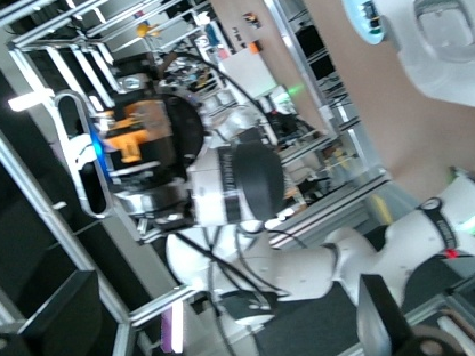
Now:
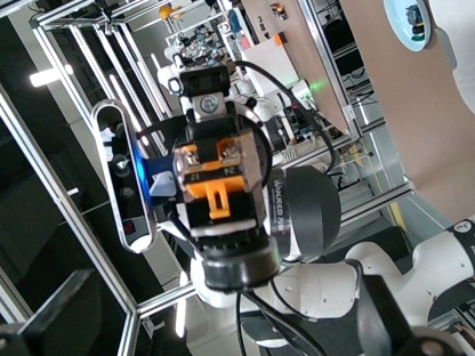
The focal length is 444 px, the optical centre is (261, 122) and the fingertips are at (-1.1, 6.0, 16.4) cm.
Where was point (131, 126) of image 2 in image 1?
[88, 112]
